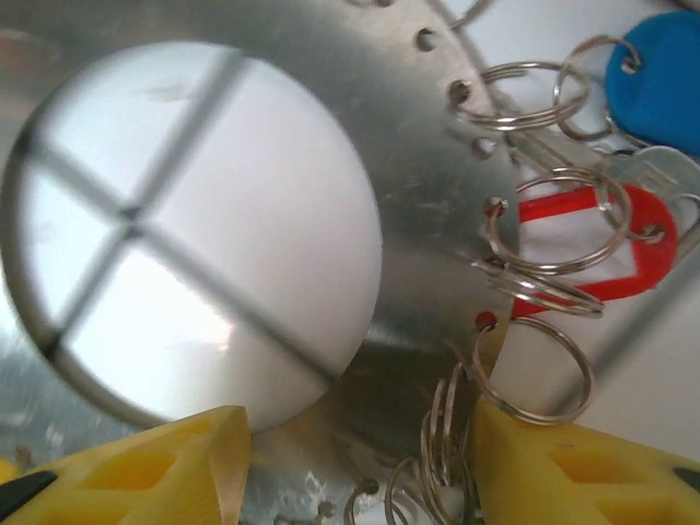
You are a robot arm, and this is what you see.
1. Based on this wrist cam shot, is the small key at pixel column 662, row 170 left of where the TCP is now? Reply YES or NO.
NO
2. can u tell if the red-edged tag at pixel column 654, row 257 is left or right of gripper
right
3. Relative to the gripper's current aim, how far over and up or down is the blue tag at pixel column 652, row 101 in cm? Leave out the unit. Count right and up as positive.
5.2, 6.5
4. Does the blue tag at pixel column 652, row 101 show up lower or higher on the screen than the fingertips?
higher
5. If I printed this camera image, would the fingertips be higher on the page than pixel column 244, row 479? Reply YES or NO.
YES
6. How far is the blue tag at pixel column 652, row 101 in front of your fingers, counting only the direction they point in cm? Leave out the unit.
1.4
